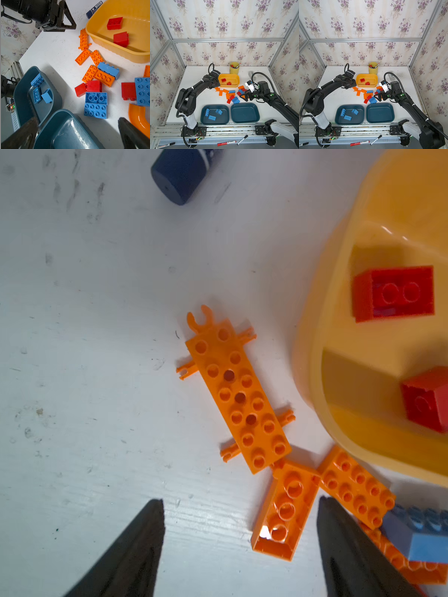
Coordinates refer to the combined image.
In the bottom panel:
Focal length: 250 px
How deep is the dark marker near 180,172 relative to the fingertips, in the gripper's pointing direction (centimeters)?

12.2

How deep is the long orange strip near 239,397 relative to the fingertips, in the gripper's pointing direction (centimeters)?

8.2

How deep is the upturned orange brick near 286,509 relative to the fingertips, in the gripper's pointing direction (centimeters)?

6.3

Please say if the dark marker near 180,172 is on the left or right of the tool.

left

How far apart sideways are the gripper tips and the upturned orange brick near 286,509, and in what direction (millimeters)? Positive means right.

33

